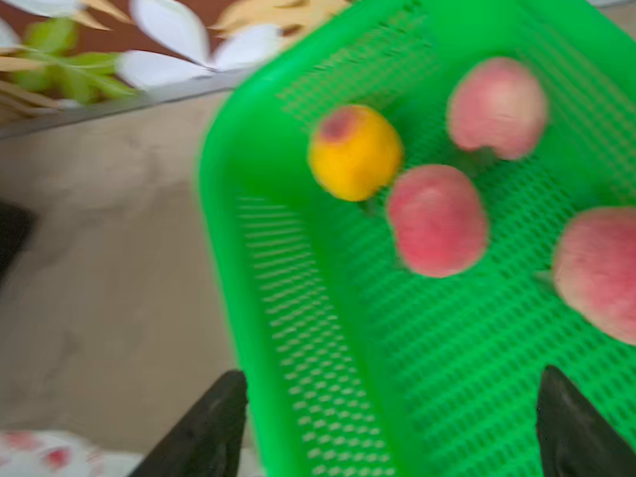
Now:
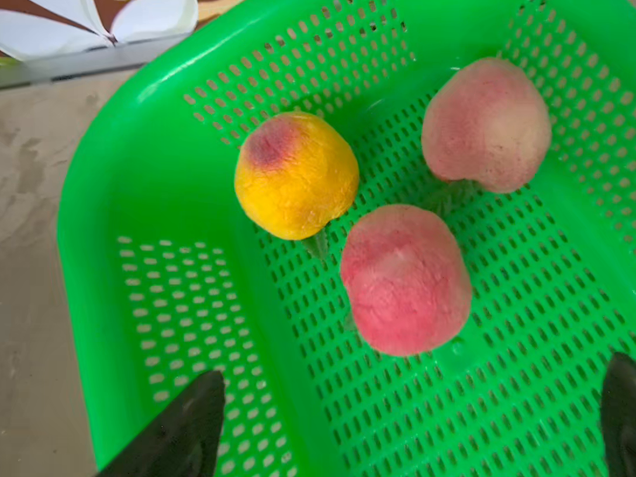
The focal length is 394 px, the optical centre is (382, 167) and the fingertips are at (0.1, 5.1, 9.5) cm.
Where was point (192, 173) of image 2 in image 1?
[279, 153]
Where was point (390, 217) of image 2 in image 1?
[424, 170]
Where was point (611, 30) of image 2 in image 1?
[587, 32]
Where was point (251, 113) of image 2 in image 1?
[322, 108]
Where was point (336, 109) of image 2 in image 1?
[385, 105]
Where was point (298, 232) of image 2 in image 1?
[356, 193]
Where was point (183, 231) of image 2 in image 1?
[273, 195]
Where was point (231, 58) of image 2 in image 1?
[306, 67]
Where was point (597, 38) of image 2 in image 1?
[578, 40]
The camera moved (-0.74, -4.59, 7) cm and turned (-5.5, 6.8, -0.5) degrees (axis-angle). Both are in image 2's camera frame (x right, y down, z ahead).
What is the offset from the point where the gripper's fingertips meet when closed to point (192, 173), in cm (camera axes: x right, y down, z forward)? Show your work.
In image 1: (279, 153)
Lens distortion: small
Without the rotation = (279, 153) rotated by (5.5, -6.8, 0.5) degrees = (226, 112)
Shift in y = 112 − 173 = -61 px
Pixels from centre = 112 − 167 = -55 px
Depth = (focal length × move down − pixels from centre × move ahead) ÷ shift = (394 × (-4.59) − (-55) × 7) ÷ (-61) = (-1808.46 − (-385)) ÷ (-61) = -1423.46 ÷ (-61) = 23.3 cm
Right of the camera = (x − centre x) × depth ÷ focal length = (192 − 382) × 23.3 ÷ 394 = -11.2 cm
Down from the camera = (y − centre y) × depth ÷ focal length = (173 − 167) × 23.3 ÷ 394 = 0.4 cm
From the fingertips = (right, down, depth) − fingertips = (-11.2, 0.4, 23.3) − (0.1, 5.1, 9.5) = (-11.3, -4.7, 13.8) cm
Would closing now pinch that exact spot? no
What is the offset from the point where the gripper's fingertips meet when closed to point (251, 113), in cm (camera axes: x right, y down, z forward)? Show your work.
In image 1: (322, 108)
Lens distortion: small
Without the rotation = (322, 108) rotated by (5.5, -6.8, 0.5) degrees = (272, 66)
Shift in y = 66 − 113 = -47 px
Pixels from centre = 66 − 167 = -101 px
Depth = (focal length × move down − pixels from centre × move ahead) ÷ shift = (394 × (-4.59) − (-101) × 7) ÷ (-47) = (-1808.46 − (-707)) ÷ (-47) = -1101.46 ÷ (-47) = 23.4 cm
Right of the camera ≈ -7.8 cm
Down from the camera ≈ -3.0 cm
From the fingertips = (right, down, depth) − fingertips = (-7.8, -3.0, 23.4) − (0.1, 5.1, 9.5) = (-7.9, -8.1, 13.9) cm
Would closing now pinch that exact spot? no
